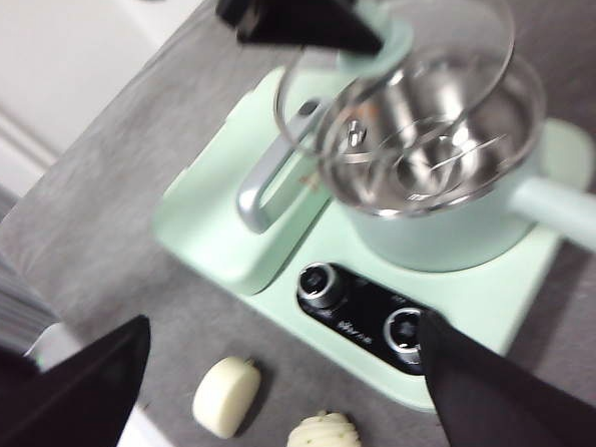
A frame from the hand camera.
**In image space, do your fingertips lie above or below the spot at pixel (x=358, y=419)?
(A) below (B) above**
B

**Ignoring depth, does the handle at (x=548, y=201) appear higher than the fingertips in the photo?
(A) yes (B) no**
A

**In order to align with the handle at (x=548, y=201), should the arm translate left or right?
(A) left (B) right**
B

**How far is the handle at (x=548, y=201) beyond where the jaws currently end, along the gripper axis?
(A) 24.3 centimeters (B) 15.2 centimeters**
B

